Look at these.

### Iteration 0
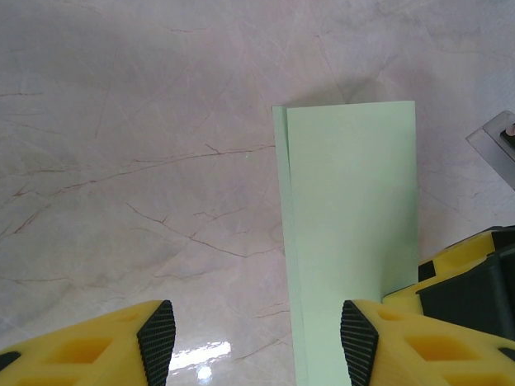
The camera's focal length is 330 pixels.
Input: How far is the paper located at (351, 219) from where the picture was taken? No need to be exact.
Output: Roughly 8 inches.
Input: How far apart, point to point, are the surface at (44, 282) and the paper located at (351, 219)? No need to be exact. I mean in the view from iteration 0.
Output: Roughly 6 inches.

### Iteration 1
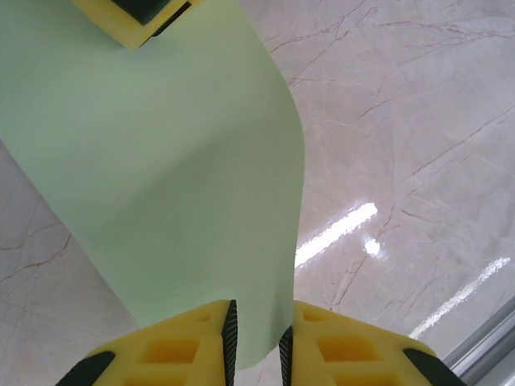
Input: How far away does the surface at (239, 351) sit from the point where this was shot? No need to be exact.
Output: Roughly 5 inches.
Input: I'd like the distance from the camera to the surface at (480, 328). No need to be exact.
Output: Roughly 7 inches.
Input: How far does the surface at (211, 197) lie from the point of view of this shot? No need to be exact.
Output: Roughly 5 inches.
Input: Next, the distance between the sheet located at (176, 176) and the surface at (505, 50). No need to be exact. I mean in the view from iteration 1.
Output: Roughly 7 inches.
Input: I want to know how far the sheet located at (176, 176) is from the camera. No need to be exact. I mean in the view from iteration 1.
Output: Roughly 5 inches.
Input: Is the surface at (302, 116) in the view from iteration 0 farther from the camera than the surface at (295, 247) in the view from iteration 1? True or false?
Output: True.
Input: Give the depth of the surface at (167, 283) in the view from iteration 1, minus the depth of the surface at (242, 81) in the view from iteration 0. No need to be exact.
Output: -1 inch.
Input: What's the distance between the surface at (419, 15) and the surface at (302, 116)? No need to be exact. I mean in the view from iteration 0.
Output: Roughly 6 inches.
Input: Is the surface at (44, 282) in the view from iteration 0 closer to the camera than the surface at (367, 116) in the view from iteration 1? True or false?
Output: True.
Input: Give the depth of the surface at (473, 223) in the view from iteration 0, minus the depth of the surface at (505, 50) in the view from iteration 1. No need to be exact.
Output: 5 inches.
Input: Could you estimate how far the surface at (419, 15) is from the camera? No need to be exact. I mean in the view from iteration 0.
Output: Roughly 9 inches.
